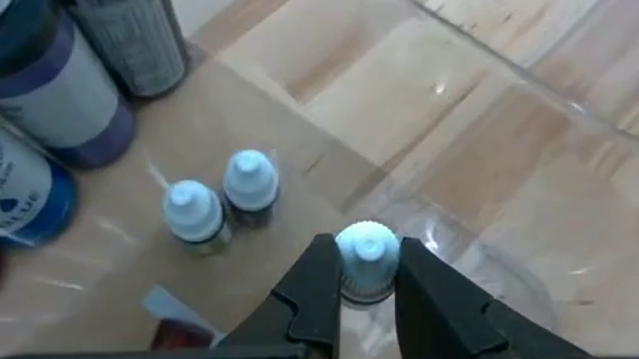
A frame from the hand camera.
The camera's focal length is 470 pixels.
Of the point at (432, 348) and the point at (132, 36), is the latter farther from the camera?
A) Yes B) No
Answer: A)
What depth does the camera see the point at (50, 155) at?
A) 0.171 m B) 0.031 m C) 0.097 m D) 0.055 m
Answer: A)
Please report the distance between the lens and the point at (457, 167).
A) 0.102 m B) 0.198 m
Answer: B)
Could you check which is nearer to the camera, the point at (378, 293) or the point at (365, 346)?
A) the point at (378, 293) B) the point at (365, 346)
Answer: A)
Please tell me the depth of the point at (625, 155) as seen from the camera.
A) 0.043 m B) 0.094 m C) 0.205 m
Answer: C)
